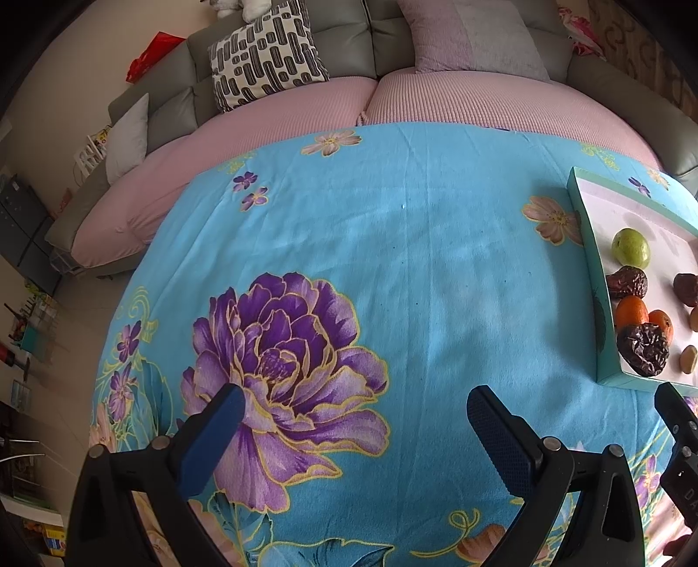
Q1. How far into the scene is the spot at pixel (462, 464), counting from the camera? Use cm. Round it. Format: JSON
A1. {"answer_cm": 13}

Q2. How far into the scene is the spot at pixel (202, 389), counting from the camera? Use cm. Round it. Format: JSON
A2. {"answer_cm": 20}

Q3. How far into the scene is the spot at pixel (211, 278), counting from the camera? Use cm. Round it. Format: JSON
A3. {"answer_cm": 25}

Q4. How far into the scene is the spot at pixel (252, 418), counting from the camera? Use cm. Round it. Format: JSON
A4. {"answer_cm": 17}

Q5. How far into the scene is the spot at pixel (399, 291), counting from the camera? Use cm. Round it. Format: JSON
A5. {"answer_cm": 20}

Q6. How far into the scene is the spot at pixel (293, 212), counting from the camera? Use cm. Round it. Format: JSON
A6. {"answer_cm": 28}

